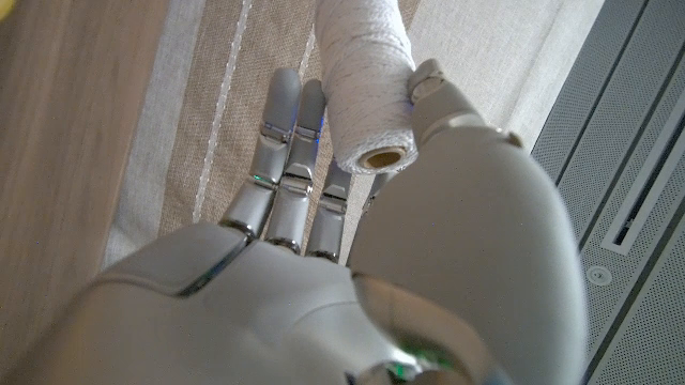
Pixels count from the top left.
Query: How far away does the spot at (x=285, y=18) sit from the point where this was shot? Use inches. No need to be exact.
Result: roughly 15 inches
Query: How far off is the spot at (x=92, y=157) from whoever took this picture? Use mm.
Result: roughly 277 millimeters
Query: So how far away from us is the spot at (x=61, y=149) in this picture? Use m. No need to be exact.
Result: roughly 0.23 meters
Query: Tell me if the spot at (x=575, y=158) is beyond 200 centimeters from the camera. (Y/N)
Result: N
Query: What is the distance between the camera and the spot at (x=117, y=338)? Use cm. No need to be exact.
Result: roughly 4 centimeters
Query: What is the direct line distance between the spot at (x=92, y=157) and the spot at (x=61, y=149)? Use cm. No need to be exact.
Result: roughly 5 centimeters
